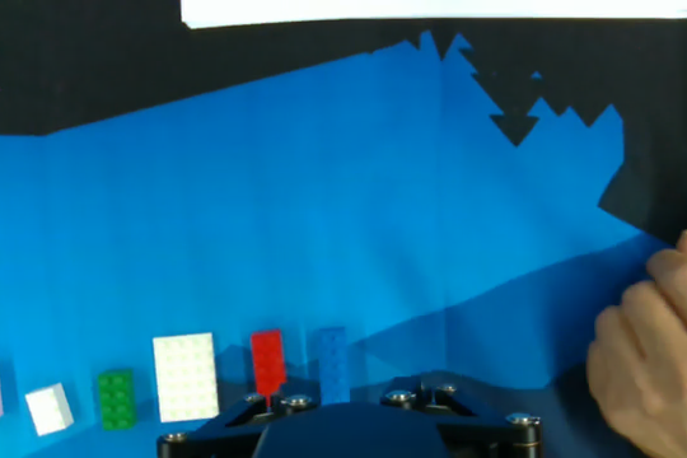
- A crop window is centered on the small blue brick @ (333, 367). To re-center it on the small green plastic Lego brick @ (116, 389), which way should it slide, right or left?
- Left.
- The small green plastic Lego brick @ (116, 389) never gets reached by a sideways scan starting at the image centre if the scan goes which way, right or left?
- Right.
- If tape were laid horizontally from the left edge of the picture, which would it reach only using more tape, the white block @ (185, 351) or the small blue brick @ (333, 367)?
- The small blue brick.
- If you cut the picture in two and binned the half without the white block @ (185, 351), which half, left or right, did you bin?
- Right.
